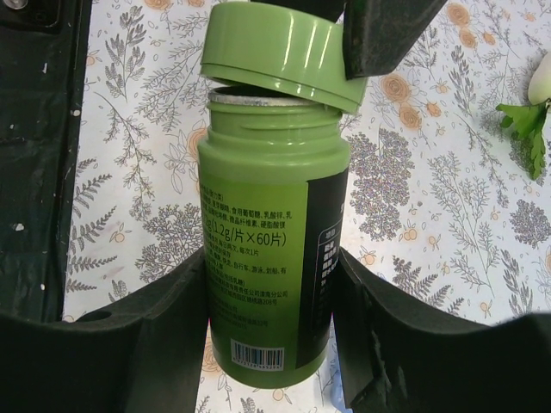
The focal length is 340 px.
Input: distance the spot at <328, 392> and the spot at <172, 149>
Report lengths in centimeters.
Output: roughly 25.9 cm
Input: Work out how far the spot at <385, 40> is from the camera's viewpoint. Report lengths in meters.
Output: roughly 0.081 m
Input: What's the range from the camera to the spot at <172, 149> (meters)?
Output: roughly 0.315 m
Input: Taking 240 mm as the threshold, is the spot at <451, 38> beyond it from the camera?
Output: yes
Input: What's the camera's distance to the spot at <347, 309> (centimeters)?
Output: roughly 11.3 cm
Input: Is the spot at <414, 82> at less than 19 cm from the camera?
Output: no
